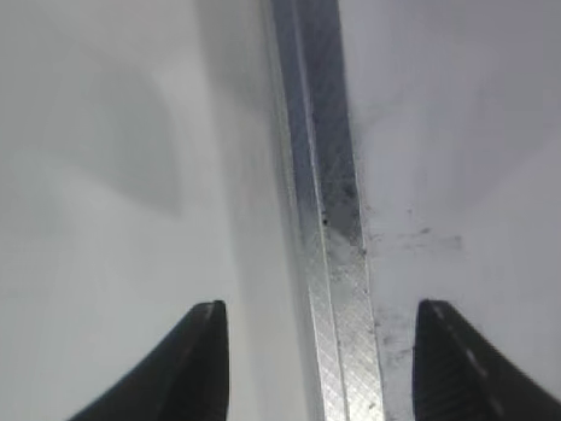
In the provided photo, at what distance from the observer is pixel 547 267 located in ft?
0.547

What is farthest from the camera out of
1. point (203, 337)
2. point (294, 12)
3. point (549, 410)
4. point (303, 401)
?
point (303, 401)

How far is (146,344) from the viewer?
0.541 feet

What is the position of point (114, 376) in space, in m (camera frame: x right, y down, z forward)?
(-0.045, 0.045, 0.166)

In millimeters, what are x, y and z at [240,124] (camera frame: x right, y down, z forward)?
(-10, -23, 156)

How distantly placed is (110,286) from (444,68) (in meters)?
0.105

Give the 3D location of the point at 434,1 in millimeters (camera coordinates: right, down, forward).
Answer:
(39, -53, 147)

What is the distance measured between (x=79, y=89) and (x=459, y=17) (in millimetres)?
98

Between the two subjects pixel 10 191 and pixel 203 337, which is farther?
pixel 10 191

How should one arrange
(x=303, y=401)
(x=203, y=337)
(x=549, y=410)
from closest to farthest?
(x=549, y=410) < (x=203, y=337) < (x=303, y=401)

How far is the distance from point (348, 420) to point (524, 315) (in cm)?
5.8

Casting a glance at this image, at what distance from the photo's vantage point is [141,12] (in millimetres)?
148

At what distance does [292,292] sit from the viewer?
167 millimetres

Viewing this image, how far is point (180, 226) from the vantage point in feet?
0.524

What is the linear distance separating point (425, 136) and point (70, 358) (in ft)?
0.363

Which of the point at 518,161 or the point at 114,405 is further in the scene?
the point at 518,161

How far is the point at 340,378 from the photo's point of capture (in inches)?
6.57

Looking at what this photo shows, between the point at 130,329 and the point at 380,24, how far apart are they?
0.104 m

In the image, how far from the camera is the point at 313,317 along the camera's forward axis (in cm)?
16.6

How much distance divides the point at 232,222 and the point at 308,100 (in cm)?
3.9

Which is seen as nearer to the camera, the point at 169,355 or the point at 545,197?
the point at 169,355

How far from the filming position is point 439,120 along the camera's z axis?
154 millimetres

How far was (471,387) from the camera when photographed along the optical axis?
8.5cm
